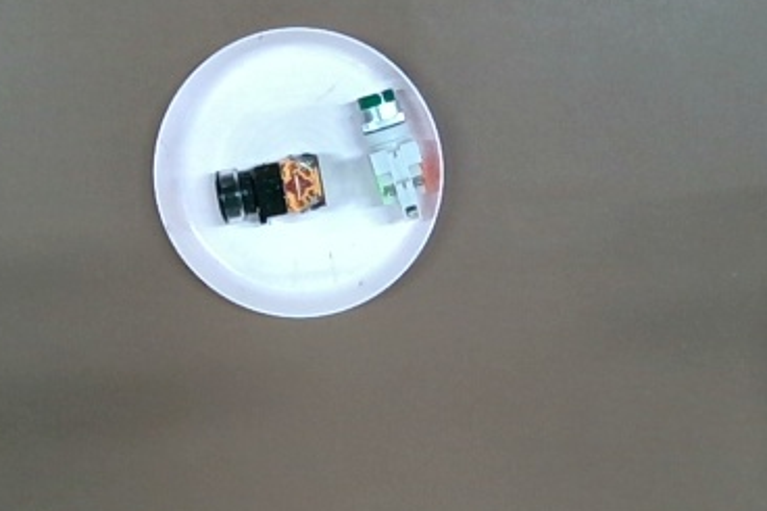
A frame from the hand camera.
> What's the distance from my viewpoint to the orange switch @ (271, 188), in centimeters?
approximately 50.7 centimeters
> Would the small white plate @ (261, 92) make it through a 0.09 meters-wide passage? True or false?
false
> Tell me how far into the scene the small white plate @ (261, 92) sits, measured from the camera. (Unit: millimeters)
approximately 520 millimeters
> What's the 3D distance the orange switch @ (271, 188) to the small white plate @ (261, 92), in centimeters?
approximately 6.5 centimeters
